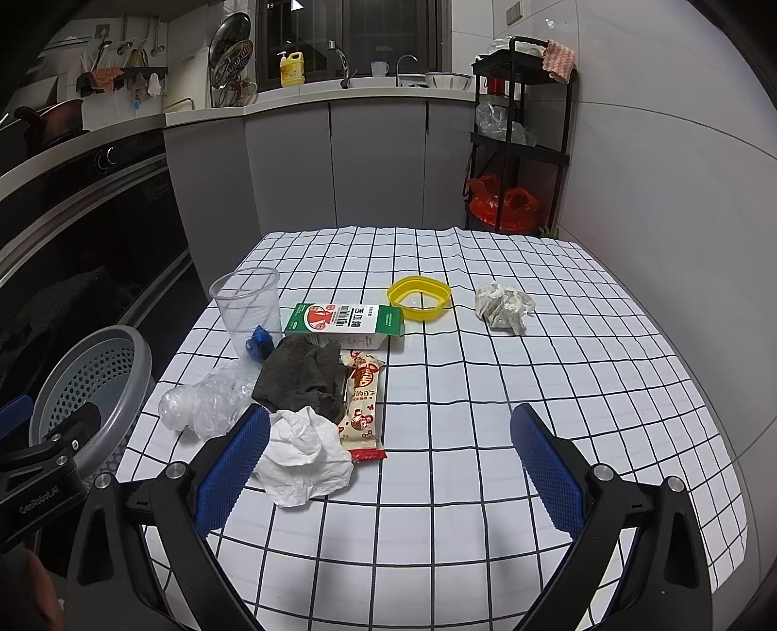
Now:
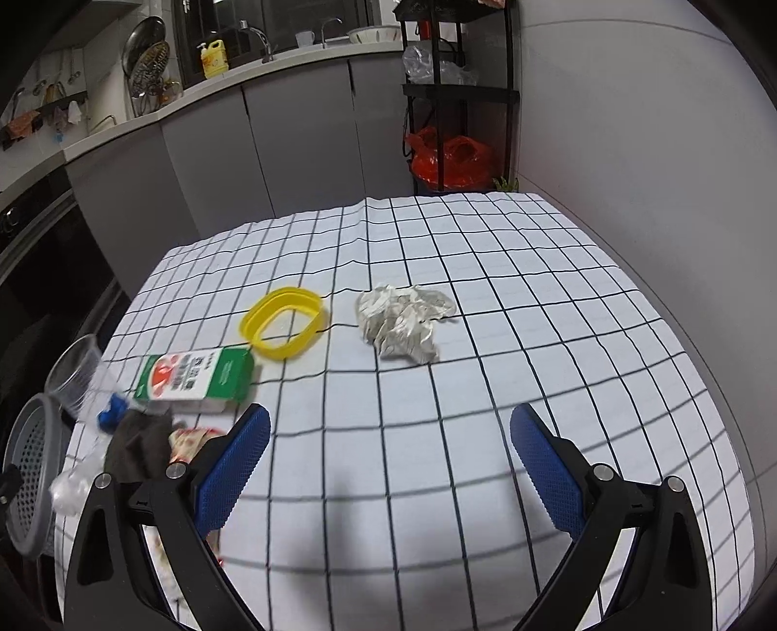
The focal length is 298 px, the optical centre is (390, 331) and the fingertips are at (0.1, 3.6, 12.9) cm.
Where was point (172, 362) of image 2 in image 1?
[329, 309]
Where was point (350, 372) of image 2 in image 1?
[474, 333]
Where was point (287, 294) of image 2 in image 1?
[417, 281]
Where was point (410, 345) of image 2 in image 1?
[514, 320]
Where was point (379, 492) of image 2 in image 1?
[502, 400]
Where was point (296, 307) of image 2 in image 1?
[423, 291]
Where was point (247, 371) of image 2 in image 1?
[401, 322]
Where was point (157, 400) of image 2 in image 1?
[319, 333]
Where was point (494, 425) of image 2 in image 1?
[562, 372]
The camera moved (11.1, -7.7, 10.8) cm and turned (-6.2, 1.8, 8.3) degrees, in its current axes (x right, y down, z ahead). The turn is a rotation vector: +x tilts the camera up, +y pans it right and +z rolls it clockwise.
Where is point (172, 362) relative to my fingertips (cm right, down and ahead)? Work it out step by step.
In image 1: (329, 309)
Lens distortion: too large to triangulate
Estimated depth ≈ 21.3 cm
Right of the camera ≈ -19.5 cm
Down from the camera ≈ 2.8 cm
From the fingertips = (right, down, depth) - fingertips = (-19.5, 2.8, 21.3) - (0.1, 3.6, 12.9) = (-19.6, -0.8, 8.4) cm
Between the fingers? no
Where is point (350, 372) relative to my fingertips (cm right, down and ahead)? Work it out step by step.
In image 1: (474, 333)
Lens distortion: small
Without the rotation = (474, 333) rotated by (6.2, -1.8, -8.3) degrees = (462, 289)
Disparity in x = 462 - 350 = 112 px
Pixels from centre = 462 - 390 = 72 px
Depth = (focal length × move right - pixels from centre × move ahead) / disparity = (298 × 11.1 - 72 × 10.8) / 112 = (3307.8 - 777.6) / 112 = 2530.2 / 112 = 22.6 cm
Right of the camera = (x - centre x) × depth / focal length = (350 - 390) × 22.6 / 298 = -3.0 cm
Down from the camera = (y - centre y) × depth / focal length = (372 - 331) × 22.6 / 298 = 3.1 cm
From the fingertips = (right, down, depth) - fingertips = (-3.0, 3.1, 22.6) - (0.1, 3.6, 12.9) = (-3.1, -0.5, 9.7) cm
Between the fingers? no
